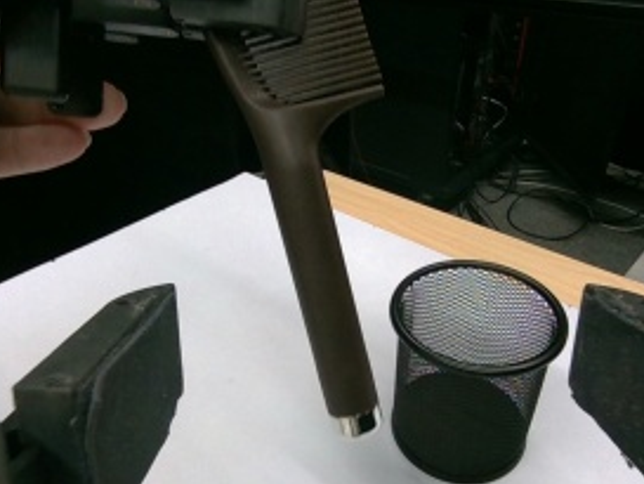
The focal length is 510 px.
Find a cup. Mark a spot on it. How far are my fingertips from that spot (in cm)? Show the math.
Where the fingertips would meet: pixel (372, 310), depth: about 11.2 cm
Cup: pixel (480, 322), depth: about 31.1 cm
Forward = object depth - fingertip depth = 31.1 - 11.2 = 19.9 cm
Right of the fingertips: about 8.1 cm
Down from the fingertips: about 1.9 cm
Total distance = sqrt(forward^2 + right^2 + down^2) = sqrt(19.9^2 + 8.1^2 + 1.9^2) = 21.6 cm
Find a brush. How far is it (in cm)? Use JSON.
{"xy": [300, 79], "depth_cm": 16.0}
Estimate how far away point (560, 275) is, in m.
0.48
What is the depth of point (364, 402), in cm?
18.3
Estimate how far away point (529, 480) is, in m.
0.29
